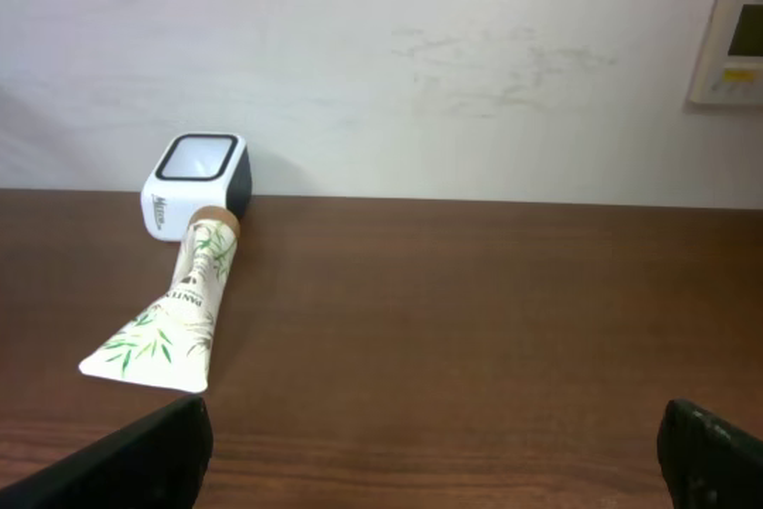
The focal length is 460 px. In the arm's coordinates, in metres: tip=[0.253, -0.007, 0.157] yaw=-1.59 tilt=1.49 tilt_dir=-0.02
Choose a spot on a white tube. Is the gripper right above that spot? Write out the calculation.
White tube: at (156, 354)
Spot straight below the gripper: below the image
Error right in the image ≈ -0.186 m
Error up in the image ≈ 0.168 m
Image right, in the arm's axes = (cos(yaw), sin(yaw)) = (cos(-1.59), sin(-1.59)) = (-0.019, -1.000)
Image up, in the arm's axes = (-sin(yaw), cos(yaw)) = (1.000, -0.019)
Move = error right × image right + error up × image up = -0.186 × (-0.019, -1.000) + 0.168 × (1.000, -0.019) = (0.172, 0.183) m
New position = tip + move = (0.253, -0.007) + (0.172, 0.183) = (0.425, 0.176) m
Distance to move = √(0.172² + 0.183²) = 0.251 m
Lined up (within 0.02 m)? 0.251 ≥ 0.02, so no
